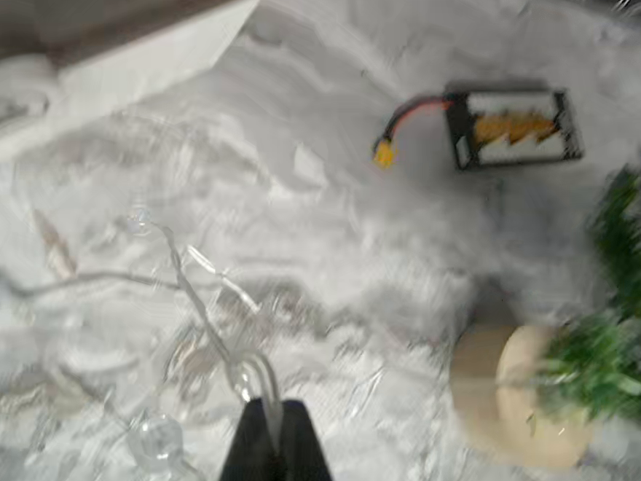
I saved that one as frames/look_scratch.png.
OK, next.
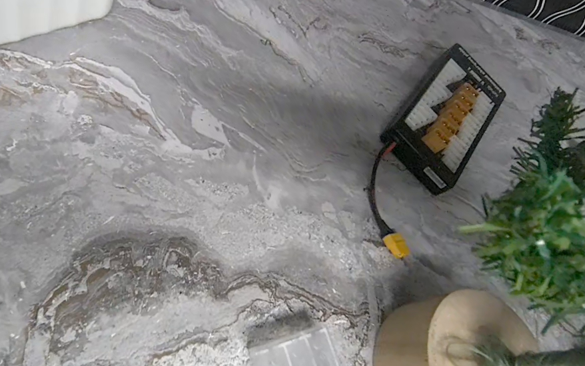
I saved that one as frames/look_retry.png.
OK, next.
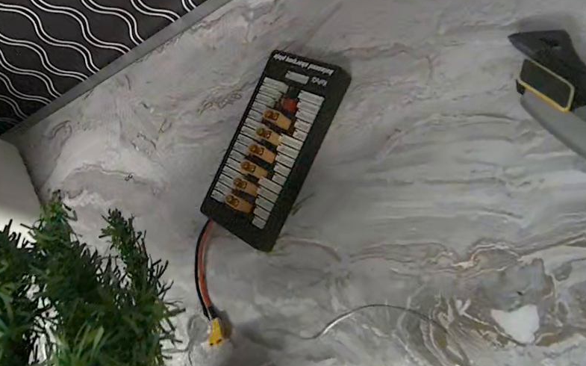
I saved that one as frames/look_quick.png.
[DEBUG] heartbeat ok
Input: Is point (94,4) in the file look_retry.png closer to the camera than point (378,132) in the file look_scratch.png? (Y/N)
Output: Y
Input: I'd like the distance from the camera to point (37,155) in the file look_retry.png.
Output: 25.5 centimetres
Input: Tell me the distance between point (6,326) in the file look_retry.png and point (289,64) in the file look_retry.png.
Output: 28.4 centimetres
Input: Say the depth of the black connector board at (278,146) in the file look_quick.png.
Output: 40.7 centimetres
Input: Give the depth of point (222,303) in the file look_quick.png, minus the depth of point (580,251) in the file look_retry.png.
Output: 24.2 centimetres
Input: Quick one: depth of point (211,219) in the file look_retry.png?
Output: 30.0 centimetres
